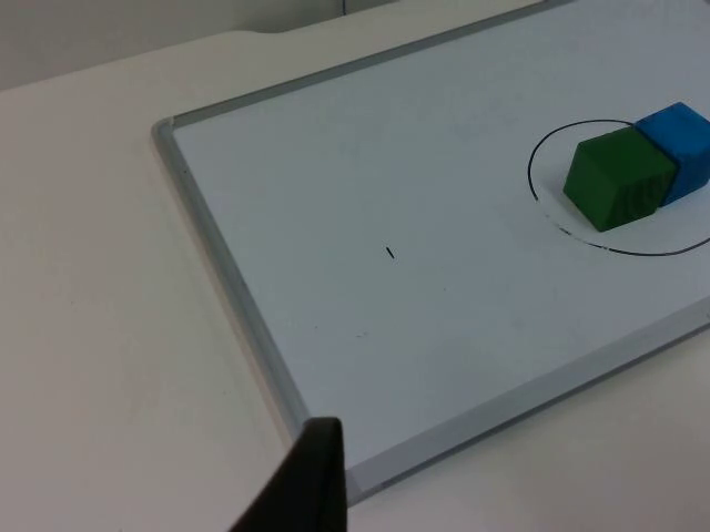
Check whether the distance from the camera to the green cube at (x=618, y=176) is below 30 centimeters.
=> No
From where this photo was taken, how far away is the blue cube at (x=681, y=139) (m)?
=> 0.492 meters
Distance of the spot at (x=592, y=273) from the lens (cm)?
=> 48.3 centimeters
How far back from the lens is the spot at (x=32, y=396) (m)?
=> 0.441 meters
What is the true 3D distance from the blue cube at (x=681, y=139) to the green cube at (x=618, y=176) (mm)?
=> 62 millimeters
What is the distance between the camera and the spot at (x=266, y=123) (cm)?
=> 61.0 centimeters
